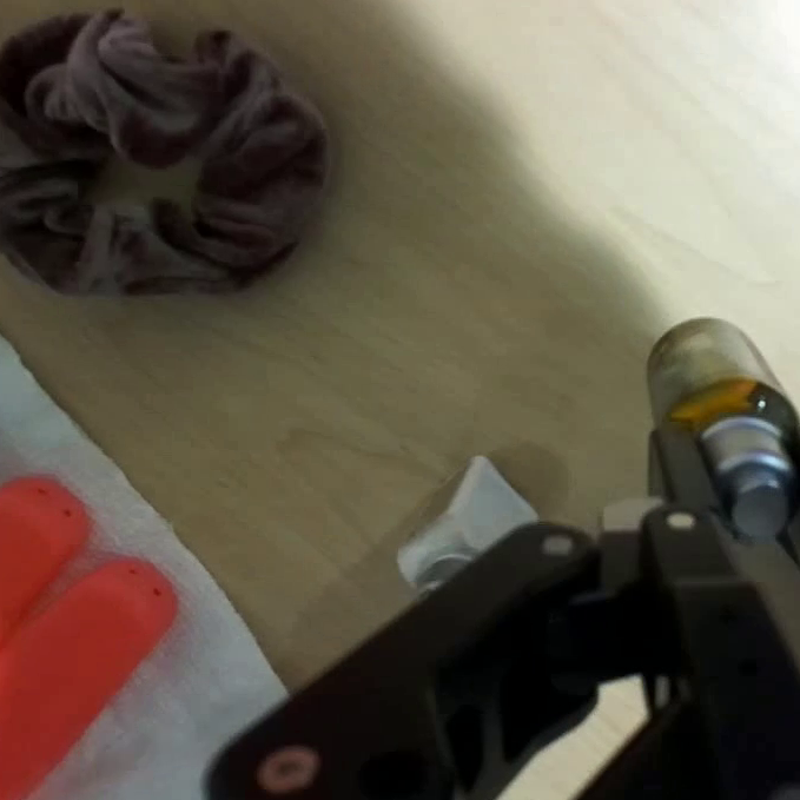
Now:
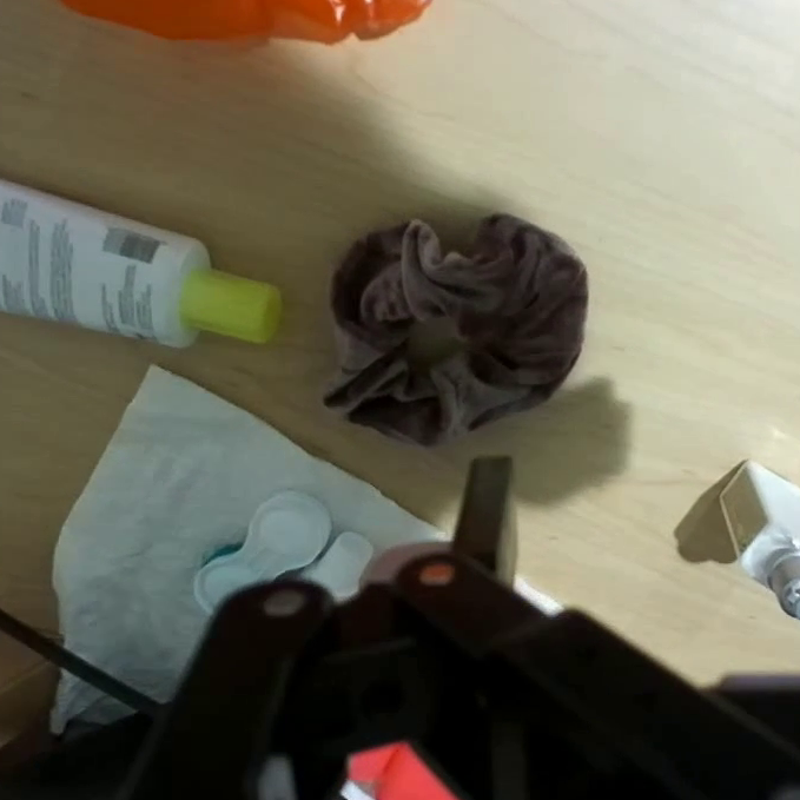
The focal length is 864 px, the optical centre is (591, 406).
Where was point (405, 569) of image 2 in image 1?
on the gripper
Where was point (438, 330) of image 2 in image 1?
[135, 166]
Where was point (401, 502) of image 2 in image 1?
[41, 378]
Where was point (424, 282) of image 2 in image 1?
[95, 65]
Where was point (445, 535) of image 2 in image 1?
[84, 435]
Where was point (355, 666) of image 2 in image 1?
on the gripper
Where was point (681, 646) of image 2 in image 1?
hidden
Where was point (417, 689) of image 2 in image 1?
on the gripper
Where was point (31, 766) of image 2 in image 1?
out of view
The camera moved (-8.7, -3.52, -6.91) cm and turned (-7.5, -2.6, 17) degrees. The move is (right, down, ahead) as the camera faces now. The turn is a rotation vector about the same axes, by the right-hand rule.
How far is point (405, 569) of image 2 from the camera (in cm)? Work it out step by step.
In image 1: it moves with the camera, so can't triangulate
Depth: about 11.6 cm
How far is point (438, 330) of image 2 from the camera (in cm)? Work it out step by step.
In image 1: (135, 166)
Lens distortion: small
Corrected for the turn = (135, 166) rotated by (7.5, 2.6, -17) degrees = (102, 191)
Shift in x = 102 - 438 = -336 px
Pixels from centre = 102 - 591 = -489 px
Depth = (focal length * move right - pixels from centre * move ahead) / shift = (864 * (-8.7) - (-489) * (-6.91)) / (-336) = (-7516.8 - 3378.99) / (-336) = -10895.79 / (-336) = 32.4 cm
